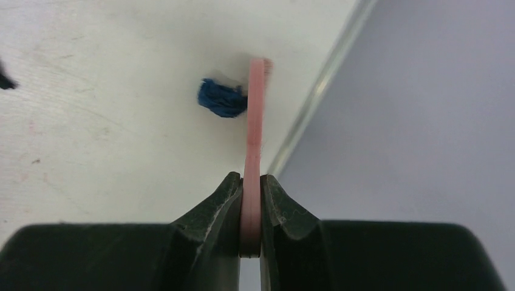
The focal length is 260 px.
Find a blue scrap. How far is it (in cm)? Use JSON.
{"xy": [221, 99], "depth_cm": 23.3}
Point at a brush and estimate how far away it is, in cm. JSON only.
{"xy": [254, 121], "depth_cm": 14.2}
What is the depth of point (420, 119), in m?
0.240
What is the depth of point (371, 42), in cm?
28.9
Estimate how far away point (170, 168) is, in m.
0.268
